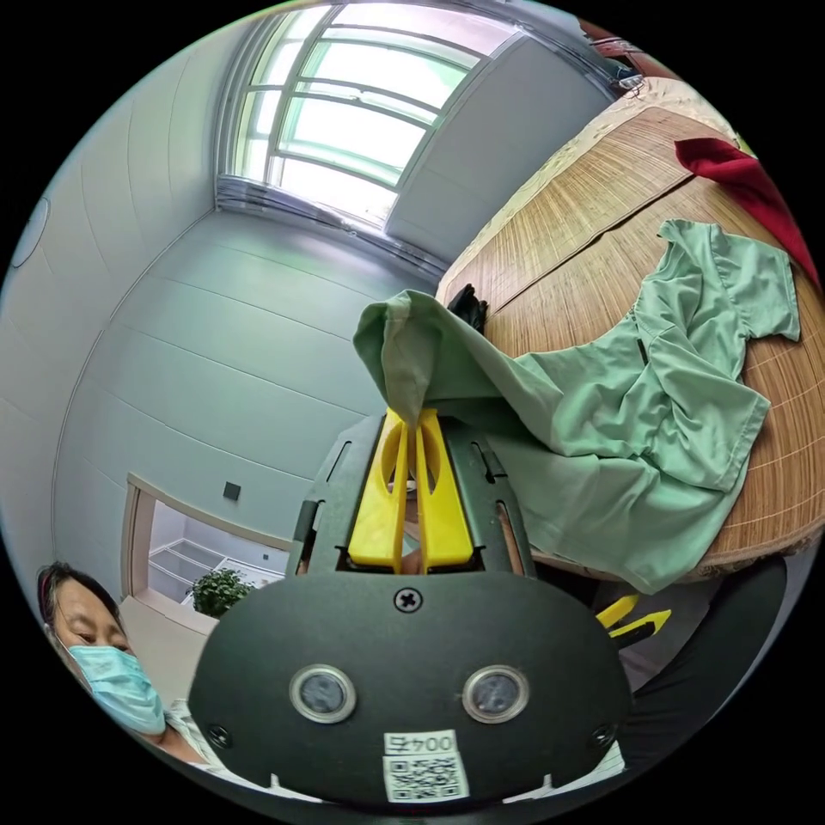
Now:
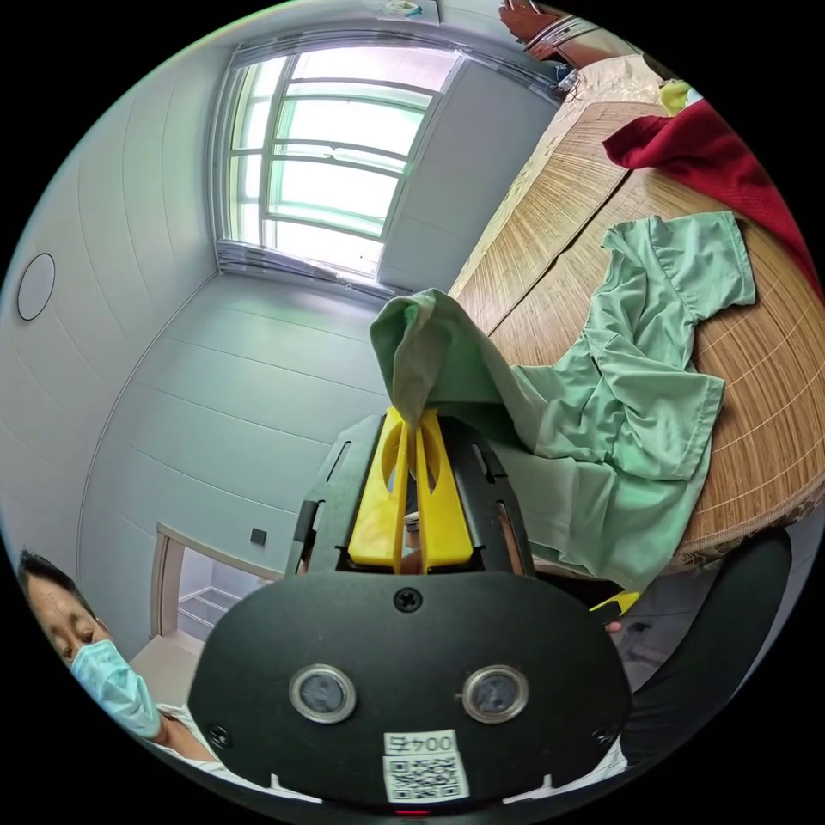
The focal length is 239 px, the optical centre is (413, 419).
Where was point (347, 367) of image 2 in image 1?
[342, 318]
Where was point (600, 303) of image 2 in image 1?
[655, 290]
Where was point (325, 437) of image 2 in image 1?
[314, 393]
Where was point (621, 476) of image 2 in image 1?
[659, 475]
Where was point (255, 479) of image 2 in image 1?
[234, 430]
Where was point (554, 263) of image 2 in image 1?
[598, 239]
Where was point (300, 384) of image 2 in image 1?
[290, 331]
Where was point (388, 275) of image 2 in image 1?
[397, 227]
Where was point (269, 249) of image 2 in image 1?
[272, 187]
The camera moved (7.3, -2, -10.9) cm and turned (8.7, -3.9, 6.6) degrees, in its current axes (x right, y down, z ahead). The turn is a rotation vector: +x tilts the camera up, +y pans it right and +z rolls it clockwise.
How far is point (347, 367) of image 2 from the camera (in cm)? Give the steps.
Match in image 1: (342, 318)
Lens distortion: small
Without the rotation = (342, 318) rotated by (-8.7, 3.9, -6.6) degrees = (354, 367)
Shift in x = 354 - 347 = 7 px, too small to triangulate
Estimated depth ~ 278.9 cm
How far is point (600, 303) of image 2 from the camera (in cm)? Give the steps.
Match in image 1: (655, 290)
Lens distortion: too large to triangulate
Estimated depth ~ 46.3 cm
